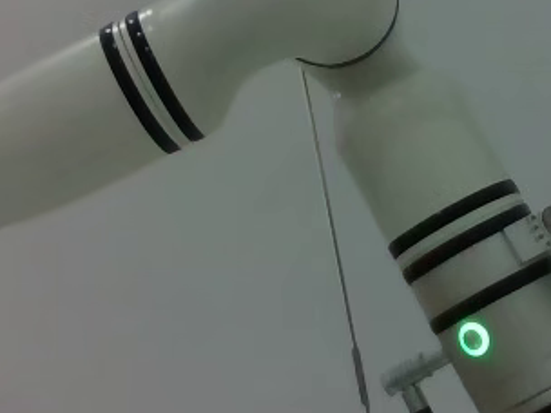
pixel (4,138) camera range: 38.5 cm
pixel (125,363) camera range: 76.8 cm
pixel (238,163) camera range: 76.7 cm
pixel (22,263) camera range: 76.5 cm
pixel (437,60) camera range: 77.2 cm
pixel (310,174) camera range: 77.0 cm
